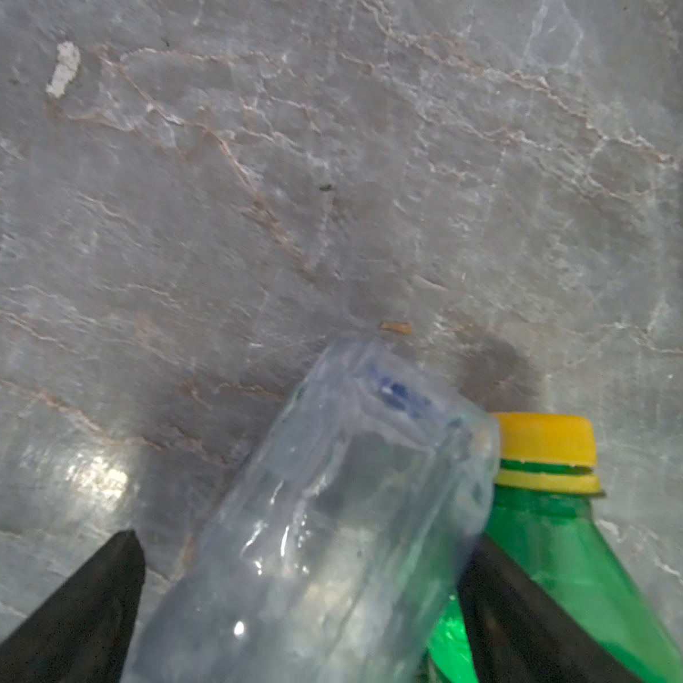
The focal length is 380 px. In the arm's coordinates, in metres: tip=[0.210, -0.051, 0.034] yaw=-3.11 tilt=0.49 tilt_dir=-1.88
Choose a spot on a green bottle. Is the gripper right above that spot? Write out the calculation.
Green bottle: pixel (543, 530)
Spot straight below the gripper: (271, 507)
Offset right in the image ≈ 0.069 m
Offset up in the image ≈ 0.002 m
Image right, in the arm's axes = (cos(yaw), sin(yaw)) = (cos(-3.11), sin(-3.11)) = (-1.000, -0.032)
Image up, in the arm's axes = (-sin(yaw), cos(yaw)) = (0.032, -1.000)
Move = offset right × image right + offset up × image up = 0.069 × (-1.000, -0.032) + 0.002 × (0.032, -1.000) = (-0.069, -0.004) m
Goal = tip + move = (0.210, -0.051) + (-0.069, -0.004) = (0.141, -0.055) m
Distance to move = √((-0.069)² + (-0.004)²) = 0.069 m
Lined up (within 0.02 m)? 0.069 ≥ 0.02, so no
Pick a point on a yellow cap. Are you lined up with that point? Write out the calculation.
Yellow cap: pixel (543, 439)
Spot straight below the gripper: (271, 507)
Offset right in the image ≈ 0.072 m
Offset up in the image ≈ 0.024 m
Image right, in the arm's axes = (cos(yaw), sin(yaw)) = (cos(-3.11), sin(-3.11)) = (-1.000, -0.032)
Image up, in the arm's axes = (-sin(yaw), cos(yaw)) = (0.032, -1.000)
Move = offset right × image right + offset up × image up = 0.072 × (-1.000, -0.032) + 0.024 × (0.032, -1.000) = (-0.071, -0.026) m
Goal = tip + move = (0.210, -0.051) + (-0.071, -0.026) = (0.139, -0.077) m
Distance to move = √((-0.071)² + (-0.026)²) = 0.076 m
Lined up (within 0.02 m)? 0.076 ≥ 0.02, so no
